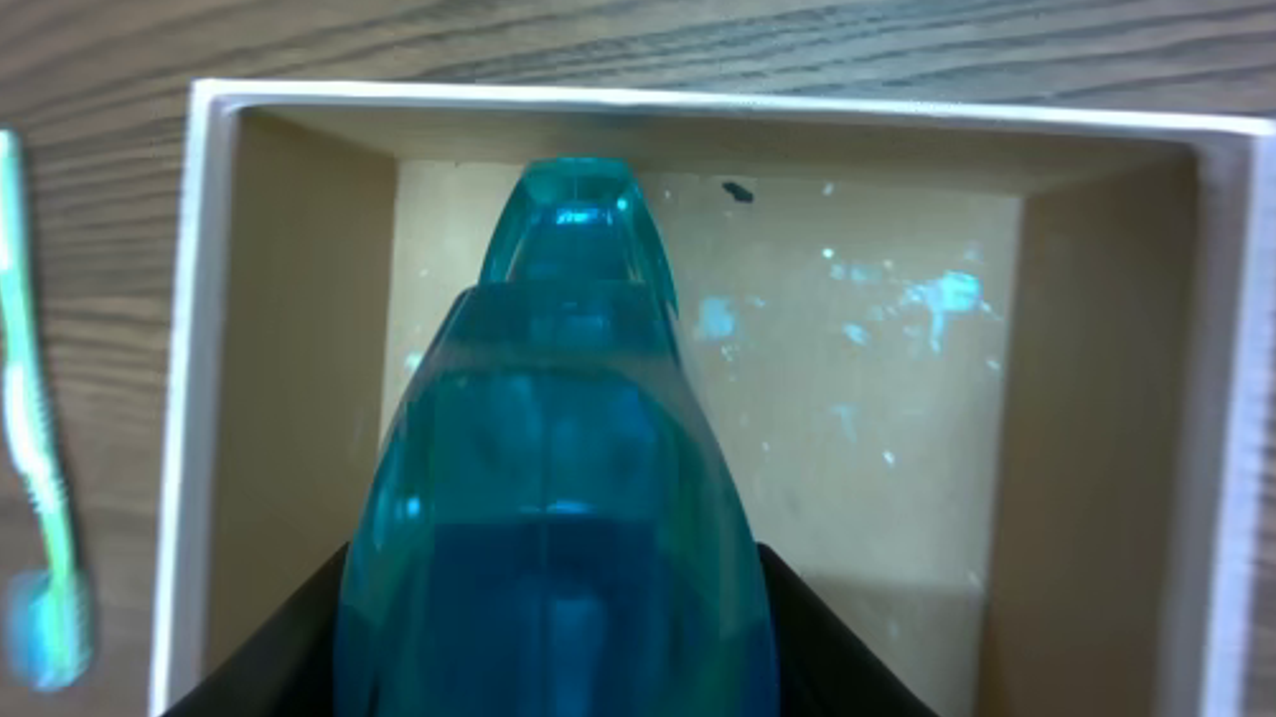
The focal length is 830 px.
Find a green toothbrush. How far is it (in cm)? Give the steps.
Location: (44, 624)
Edge pixels: (16, 139), (51, 690)
Size in the image = sqrt((51 - 16)**2 + (690 - 139)**2) = 552 px
Actual size ~ 19.4 cm
Distance from the camera = focal length * actual size / size in the image = 830 * 19.4 / 552 = 29.2 cm
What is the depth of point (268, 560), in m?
0.192
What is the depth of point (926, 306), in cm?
23.1
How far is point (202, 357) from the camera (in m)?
0.166
